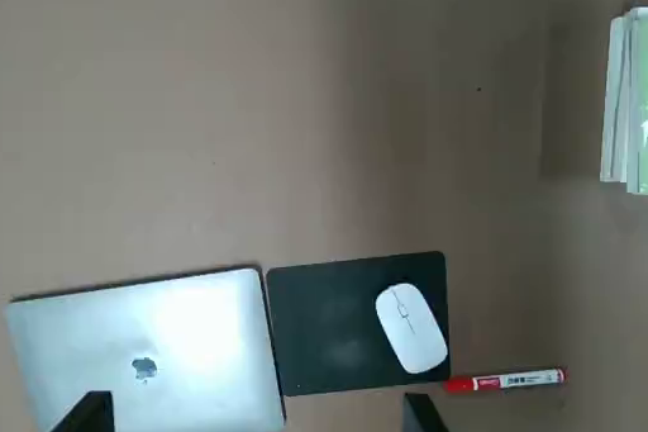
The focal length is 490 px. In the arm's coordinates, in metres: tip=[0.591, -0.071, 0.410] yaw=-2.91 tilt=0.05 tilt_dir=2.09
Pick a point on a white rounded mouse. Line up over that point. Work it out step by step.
White rounded mouse: pixel (414, 333)
Spot straight below the gripper: (281, 221)
Offset right in the picture ~ 0.151 m
Offset up in the picture ~ -0.126 m
Picture right, in the arm's axes = (cos(yaw), sin(yaw)) = (cos(-2.91), sin(-2.91)) = (-0.973, -0.230)
Picture up, in the arm's axes = (-sin(yaw), cos(yaw)) = (0.230, -0.973)
Move = offset right * picture right + offset up * picture up = 0.151 * (-0.973, -0.230) + (-0.126) * (0.230, -0.973) = (-0.176, 0.088) m
Target = tip + move = (0.591, -0.071) + (-0.176, 0.088) = (0.415, 0.017) m
Distance to move = sqrt((-0.176)**2 + 0.088**2) = 0.197 m
Already lined up (within 0.02 m)? 0.197 >= 0.02, so no
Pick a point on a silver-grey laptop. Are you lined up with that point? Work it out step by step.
Silver-grey laptop: pixel (180, 347)
Spot straight below the gripper: (281, 221)
Offset right in the picture ~ -0.120 m
Offset up in the picture ~ -0.148 m
Picture right, in the arm's axes = (cos(yaw), sin(yaw)) = (cos(-2.91), sin(-2.91)) = (-0.973, -0.230)
Picture up, in the arm's axes = (-sin(yaw), cos(yaw)) = (0.230, -0.973)
Move = offset right * picture right + offset up * picture up = -0.120 * (-0.973, -0.230) + (-0.148) * (0.230, -0.973) = (0.083, 0.172) m
Target = tip + move = (0.591, -0.071) + (0.083, 0.172) = (0.674, 0.101) m
Distance to move = sqrt(0.083**2 + 0.172**2) = 0.191 m
Lined up (within 0.02 m)? 0.191 >= 0.02, so no
